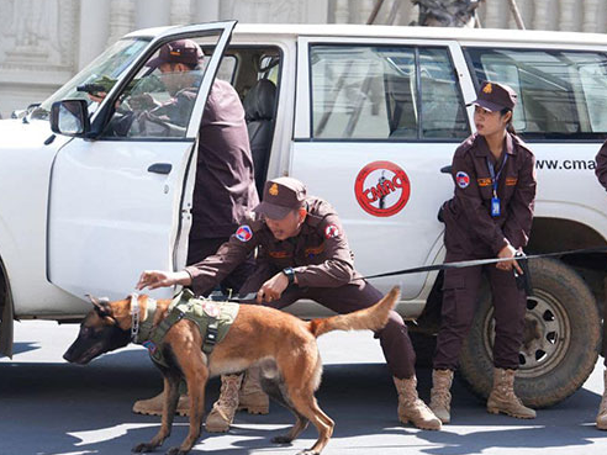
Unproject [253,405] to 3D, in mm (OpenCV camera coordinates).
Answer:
(-272, 969, 7211)

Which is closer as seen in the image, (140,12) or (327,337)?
(327,337)

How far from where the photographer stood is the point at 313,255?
6.80m

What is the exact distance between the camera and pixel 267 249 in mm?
6861

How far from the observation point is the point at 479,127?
6937 mm

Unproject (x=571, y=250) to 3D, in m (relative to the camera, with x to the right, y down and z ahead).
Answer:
(1.49, 0.13, 7.32)

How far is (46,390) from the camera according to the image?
7.57m

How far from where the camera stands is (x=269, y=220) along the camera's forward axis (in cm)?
654

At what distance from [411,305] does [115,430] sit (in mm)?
1831

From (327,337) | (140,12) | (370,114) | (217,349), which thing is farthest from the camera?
(140,12)

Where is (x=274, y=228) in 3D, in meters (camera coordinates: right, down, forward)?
(-0.14, 0.01, 6.58)

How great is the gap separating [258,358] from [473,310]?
60.2 inches

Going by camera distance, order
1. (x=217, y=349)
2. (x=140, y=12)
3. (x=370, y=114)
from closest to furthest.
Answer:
(x=217, y=349)
(x=370, y=114)
(x=140, y=12)

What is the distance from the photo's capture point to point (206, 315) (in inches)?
240

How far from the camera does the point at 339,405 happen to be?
754 cm

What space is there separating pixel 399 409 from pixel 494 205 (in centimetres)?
120

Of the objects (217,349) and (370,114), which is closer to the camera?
(217,349)

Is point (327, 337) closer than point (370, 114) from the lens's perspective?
No

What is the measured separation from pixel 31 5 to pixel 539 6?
24.4 ft

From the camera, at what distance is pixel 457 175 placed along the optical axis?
6984mm

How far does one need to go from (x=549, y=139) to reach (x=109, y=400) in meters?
2.88

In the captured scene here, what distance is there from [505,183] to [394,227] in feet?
2.15

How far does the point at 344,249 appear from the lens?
264 inches
